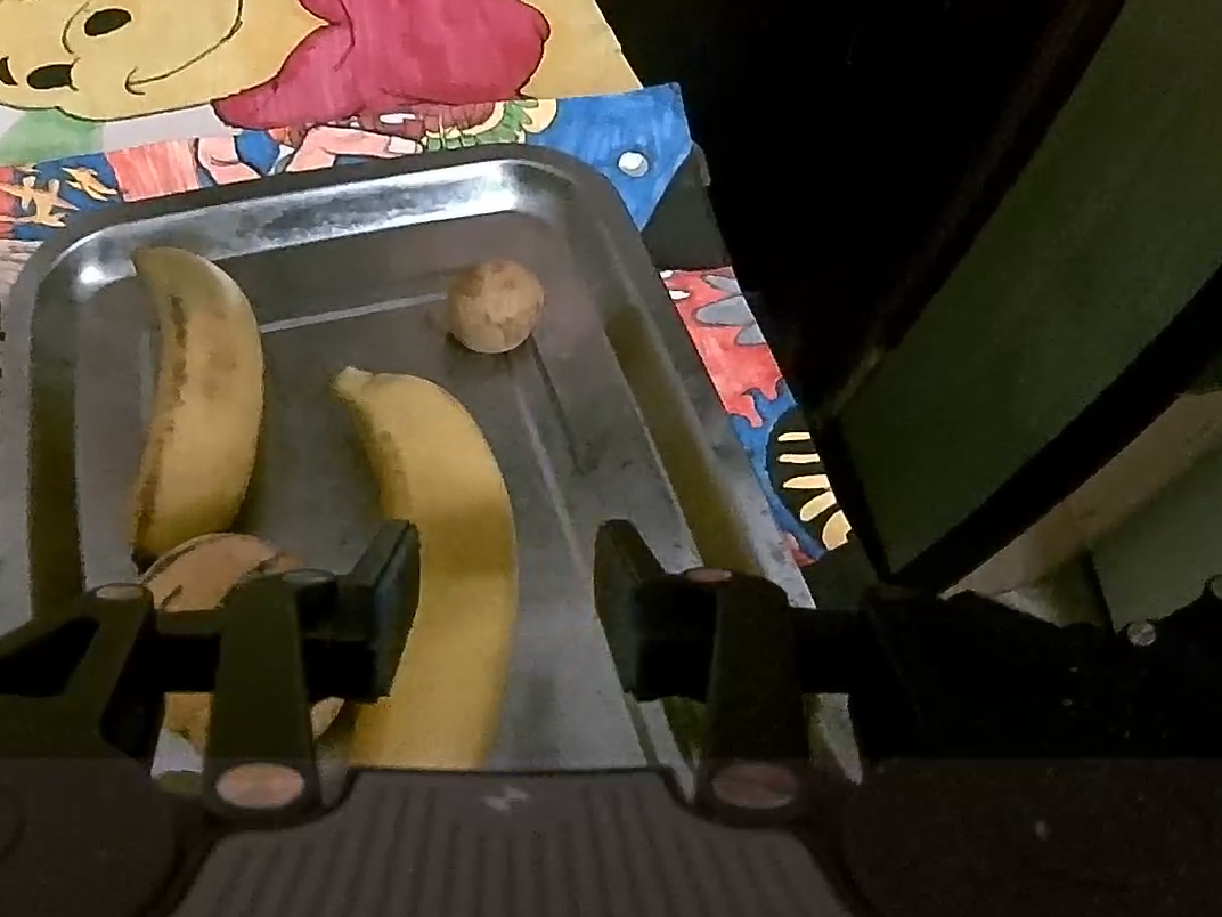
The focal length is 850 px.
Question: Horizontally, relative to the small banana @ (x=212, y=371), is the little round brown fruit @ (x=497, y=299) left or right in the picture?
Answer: Right

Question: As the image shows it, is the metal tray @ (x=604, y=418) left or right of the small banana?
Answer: Right

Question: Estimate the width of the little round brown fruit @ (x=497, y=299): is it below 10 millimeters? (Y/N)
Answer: N

